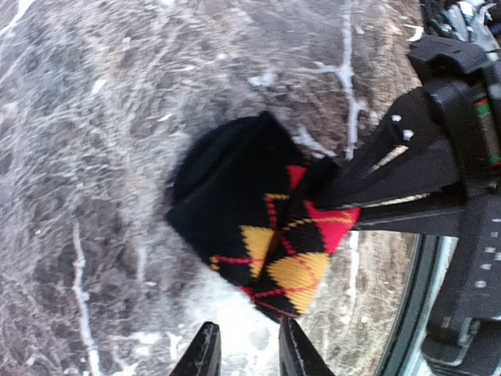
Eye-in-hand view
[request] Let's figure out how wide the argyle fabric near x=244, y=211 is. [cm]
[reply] 8.7
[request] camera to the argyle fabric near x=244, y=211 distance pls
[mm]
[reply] 126
